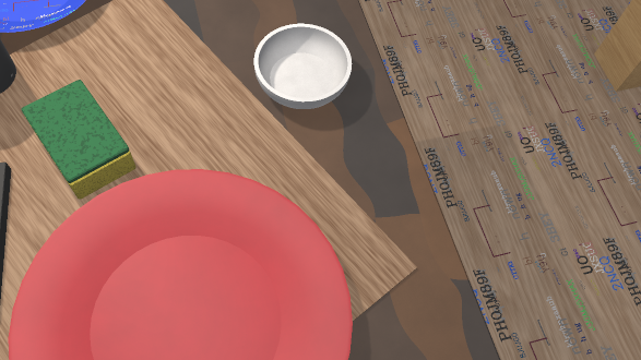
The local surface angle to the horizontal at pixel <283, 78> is 0°.
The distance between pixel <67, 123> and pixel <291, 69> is 0.210 meters.
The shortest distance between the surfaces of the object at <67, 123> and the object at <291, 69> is 0.131 meters.
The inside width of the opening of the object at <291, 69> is 0.082 meters.
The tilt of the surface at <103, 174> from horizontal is 89°.
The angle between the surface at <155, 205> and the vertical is 72°.
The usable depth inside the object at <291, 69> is 0.024 meters.
